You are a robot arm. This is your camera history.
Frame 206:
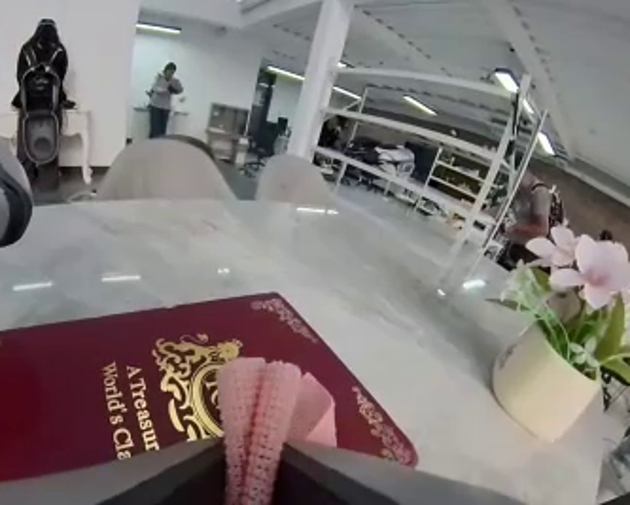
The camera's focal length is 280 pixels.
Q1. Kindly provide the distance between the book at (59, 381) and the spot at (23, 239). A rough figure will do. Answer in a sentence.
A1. That's roughly 281 millimeters.

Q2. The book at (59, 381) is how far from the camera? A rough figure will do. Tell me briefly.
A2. Depth: 91 millimeters.

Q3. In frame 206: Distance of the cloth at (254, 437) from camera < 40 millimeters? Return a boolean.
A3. false

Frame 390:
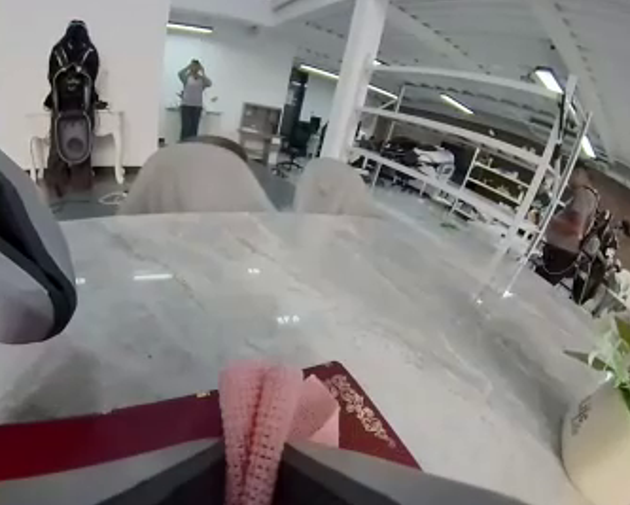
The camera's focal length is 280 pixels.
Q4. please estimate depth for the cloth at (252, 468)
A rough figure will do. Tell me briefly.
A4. Roughly 72 millimeters from the viewpoint.

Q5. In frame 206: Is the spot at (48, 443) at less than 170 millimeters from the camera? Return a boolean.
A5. true

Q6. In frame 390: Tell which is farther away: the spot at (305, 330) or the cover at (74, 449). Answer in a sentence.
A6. The spot at (305, 330) is deeper.

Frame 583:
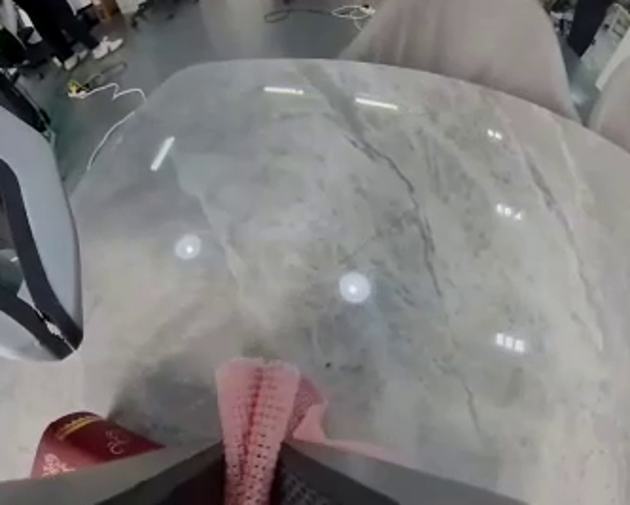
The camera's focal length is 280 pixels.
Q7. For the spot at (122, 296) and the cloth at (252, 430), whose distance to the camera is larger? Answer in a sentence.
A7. It would be the spot at (122, 296).

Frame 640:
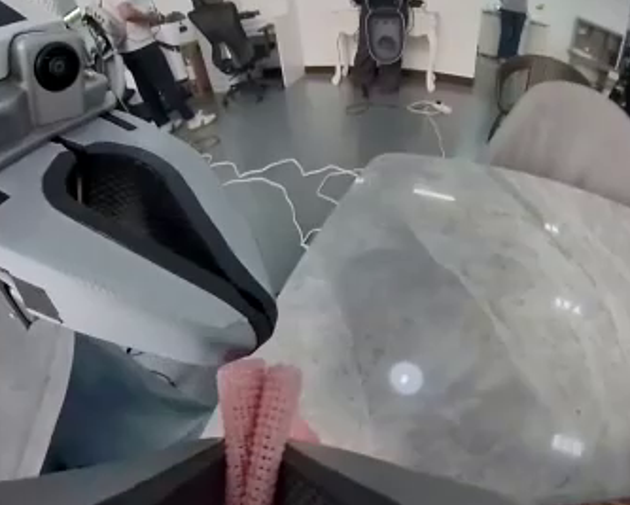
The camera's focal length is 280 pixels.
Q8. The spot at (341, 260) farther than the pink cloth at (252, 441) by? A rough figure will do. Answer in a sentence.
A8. That's about 165 millimeters.

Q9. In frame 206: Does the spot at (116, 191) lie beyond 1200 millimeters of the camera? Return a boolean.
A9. false

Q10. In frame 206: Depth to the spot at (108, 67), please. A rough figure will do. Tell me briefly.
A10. 2262 millimeters or so.

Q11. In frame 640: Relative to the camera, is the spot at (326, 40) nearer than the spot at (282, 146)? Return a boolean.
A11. false

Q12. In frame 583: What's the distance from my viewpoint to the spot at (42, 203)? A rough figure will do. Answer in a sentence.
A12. It's 77 millimeters away.

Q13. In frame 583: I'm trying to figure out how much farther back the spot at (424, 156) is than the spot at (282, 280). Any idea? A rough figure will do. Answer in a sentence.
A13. The spot at (424, 156) is farther by 51 millimeters.

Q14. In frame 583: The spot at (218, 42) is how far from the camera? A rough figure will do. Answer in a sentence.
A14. The spot at (218, 42) sits about 1727 millimeters away.

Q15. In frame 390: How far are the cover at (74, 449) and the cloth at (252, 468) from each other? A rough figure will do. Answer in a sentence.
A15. That's roughly 79 millimeters.

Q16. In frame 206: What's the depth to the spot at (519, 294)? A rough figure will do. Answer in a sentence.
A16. It's about 267 millimeters away.

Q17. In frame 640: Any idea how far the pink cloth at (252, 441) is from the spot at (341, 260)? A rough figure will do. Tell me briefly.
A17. Somewhere around 178 millimeters.

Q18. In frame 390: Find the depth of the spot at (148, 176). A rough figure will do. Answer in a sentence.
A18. That's 570 millimeters.

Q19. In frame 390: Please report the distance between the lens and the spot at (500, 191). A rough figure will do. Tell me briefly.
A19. Somewhere near 5761 millimeters.

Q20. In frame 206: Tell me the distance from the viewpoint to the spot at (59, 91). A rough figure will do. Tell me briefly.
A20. Somewhere near 1729 millimeters.

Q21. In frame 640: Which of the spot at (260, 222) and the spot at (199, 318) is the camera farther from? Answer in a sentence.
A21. The spot at (260, 222) is the farther one.

